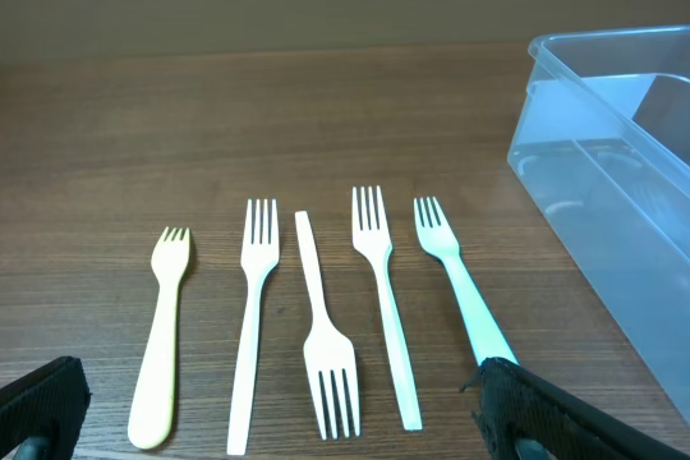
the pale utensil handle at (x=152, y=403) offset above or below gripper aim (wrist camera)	10.9 centimetres down
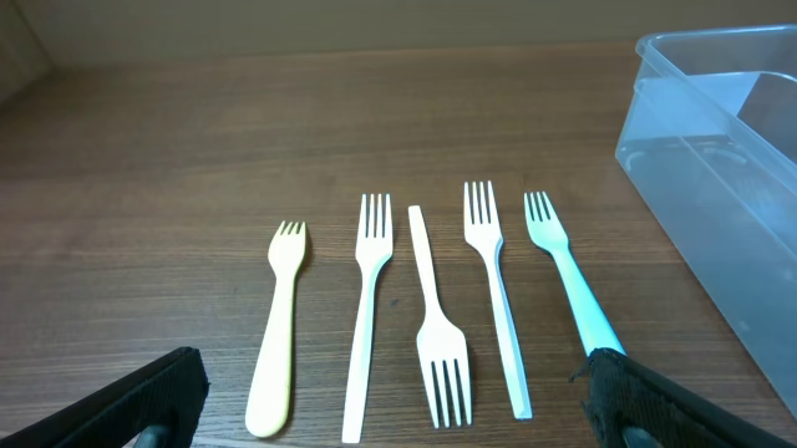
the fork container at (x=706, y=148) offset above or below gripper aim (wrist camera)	0.8 centimetres up
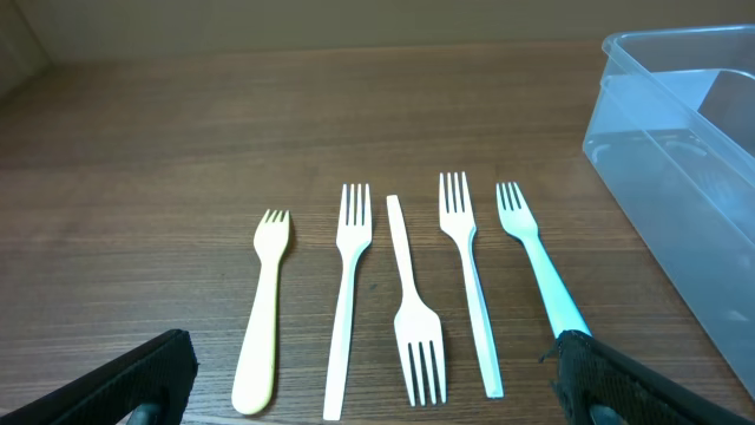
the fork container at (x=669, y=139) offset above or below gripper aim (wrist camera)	0.8 centimetres up
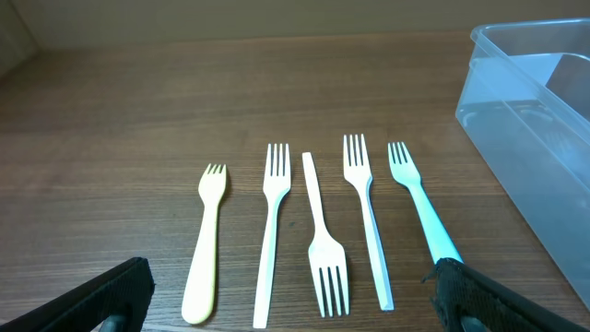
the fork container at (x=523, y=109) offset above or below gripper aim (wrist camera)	0.8 centimetres up
